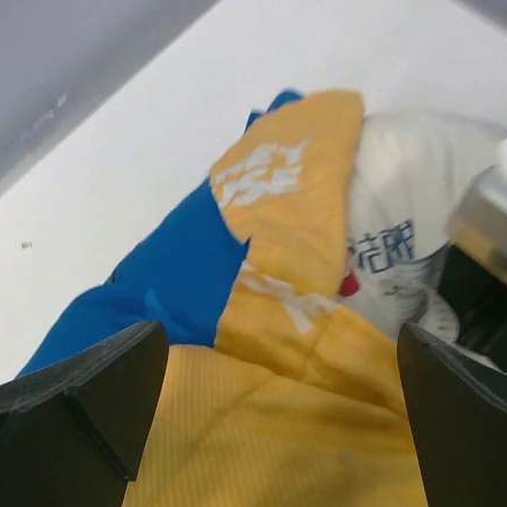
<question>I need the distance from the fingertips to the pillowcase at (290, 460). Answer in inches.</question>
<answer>2.1 inches</answer>
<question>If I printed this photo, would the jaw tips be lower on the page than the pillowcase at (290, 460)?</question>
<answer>no</answer>
